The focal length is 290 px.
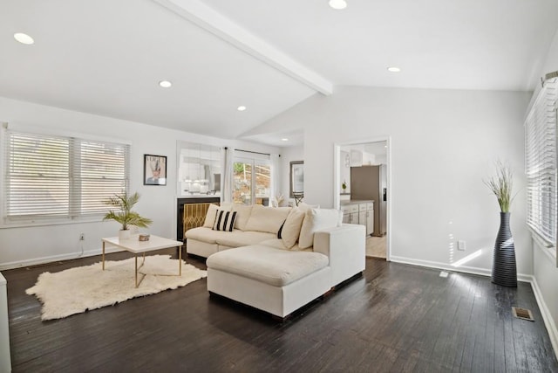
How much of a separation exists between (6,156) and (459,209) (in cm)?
628

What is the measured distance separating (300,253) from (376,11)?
7.51 feet

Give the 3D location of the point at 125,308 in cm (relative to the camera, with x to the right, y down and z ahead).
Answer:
(-145, 115, 272)

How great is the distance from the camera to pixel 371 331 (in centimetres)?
230

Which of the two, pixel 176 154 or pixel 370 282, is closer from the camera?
pixel 370 282

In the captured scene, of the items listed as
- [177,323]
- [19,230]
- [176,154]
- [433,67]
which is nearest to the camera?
[177,323]

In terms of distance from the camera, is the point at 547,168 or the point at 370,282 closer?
the point at 547,168

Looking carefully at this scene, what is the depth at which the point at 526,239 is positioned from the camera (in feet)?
11.7

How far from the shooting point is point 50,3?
2.61 m

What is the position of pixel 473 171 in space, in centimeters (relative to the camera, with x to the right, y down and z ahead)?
(263, -20, 390)

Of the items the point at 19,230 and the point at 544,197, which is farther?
the point at 19,230

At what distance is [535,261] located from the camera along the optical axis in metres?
3.24

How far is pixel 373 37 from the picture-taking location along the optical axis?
2889 mm

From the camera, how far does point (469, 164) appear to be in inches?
155

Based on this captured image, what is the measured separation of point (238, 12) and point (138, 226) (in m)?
3.04

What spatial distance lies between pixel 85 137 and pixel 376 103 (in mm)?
4763

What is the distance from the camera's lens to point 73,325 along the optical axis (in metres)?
2.39

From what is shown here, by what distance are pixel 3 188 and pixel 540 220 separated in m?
6.46

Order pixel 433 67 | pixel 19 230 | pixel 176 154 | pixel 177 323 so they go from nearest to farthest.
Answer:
pixel 177 323
pixel 433 67
pixel 19 230
pixel 176 154

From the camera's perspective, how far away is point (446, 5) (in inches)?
84.0

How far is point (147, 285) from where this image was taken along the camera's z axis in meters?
3.30

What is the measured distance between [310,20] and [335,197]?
121 inches

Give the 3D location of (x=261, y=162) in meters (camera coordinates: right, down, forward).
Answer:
(-0.50, -0.68, 8.05)
